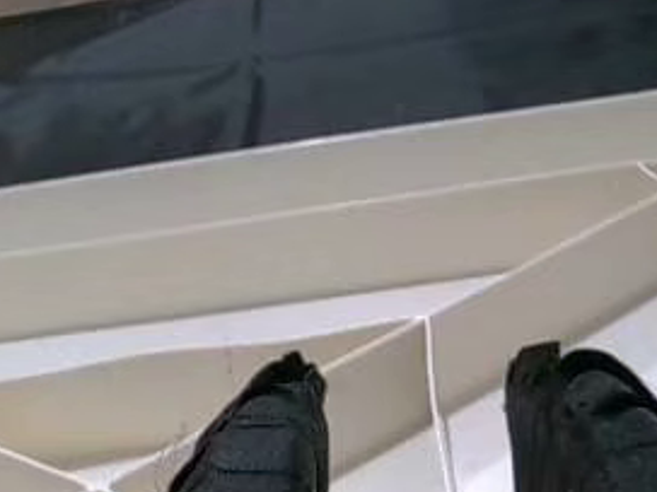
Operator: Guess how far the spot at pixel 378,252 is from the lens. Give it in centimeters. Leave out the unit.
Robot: 31.3
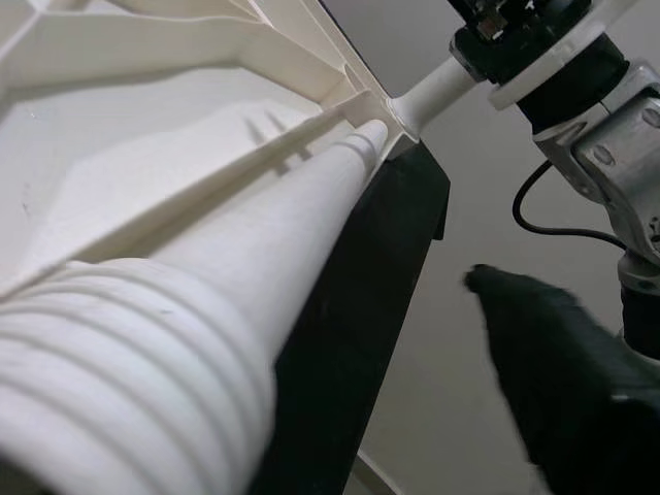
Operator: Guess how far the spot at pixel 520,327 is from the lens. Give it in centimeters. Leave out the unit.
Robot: 8.0
